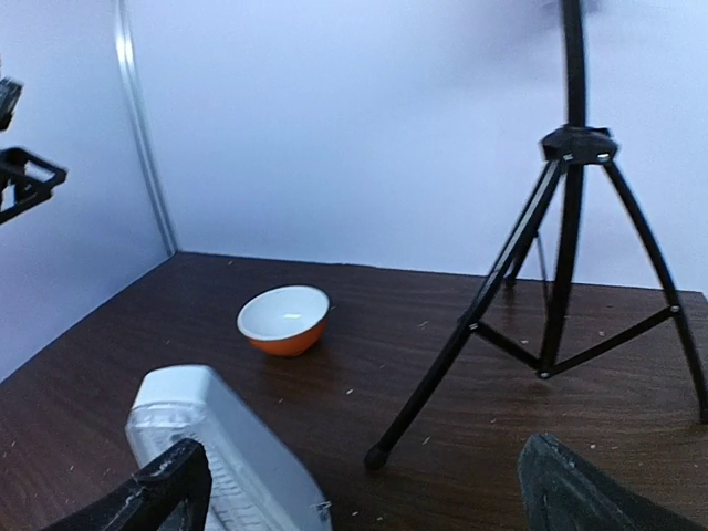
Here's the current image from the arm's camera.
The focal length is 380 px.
**Question:** Estimate depth: pixel 174,404. Report lengths in cm.
**Answer:** Close to 14.4 cm.

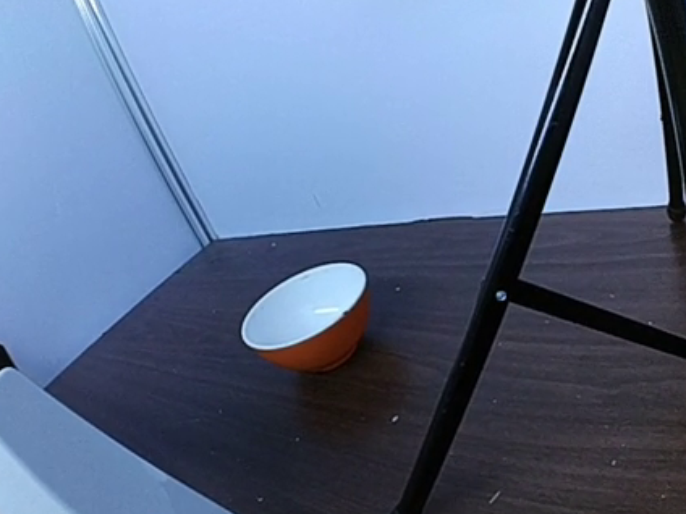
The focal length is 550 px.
**Question:** Estimate depth: pixel 651,362. Report lengths in cm.
**Answer:** Close to 30.8 cm.

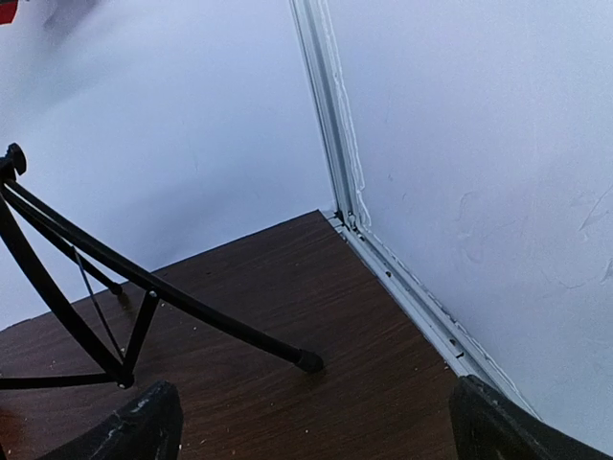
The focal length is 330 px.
**Question:** Estimate depth: pixel 297,22. Report lengths in cm.
**Answer:** Close to 39.8 cm.

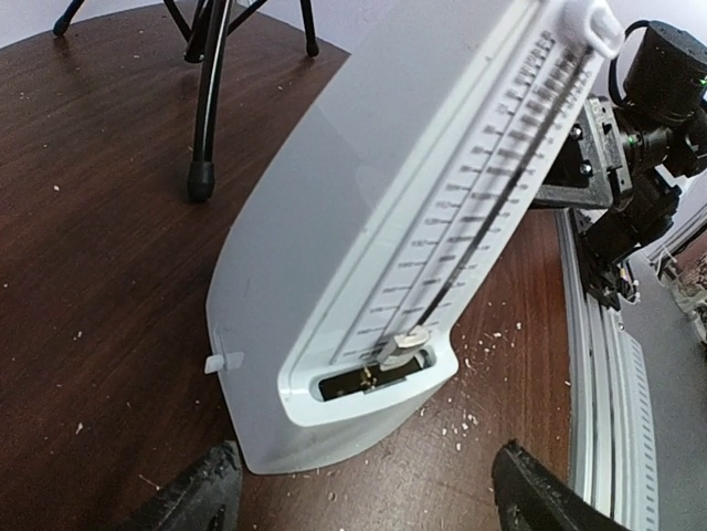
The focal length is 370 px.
**Question:** Estimate depth: pixel 598,225. Report lengths in cm.
**Answer:** Close to 42.9 cm.

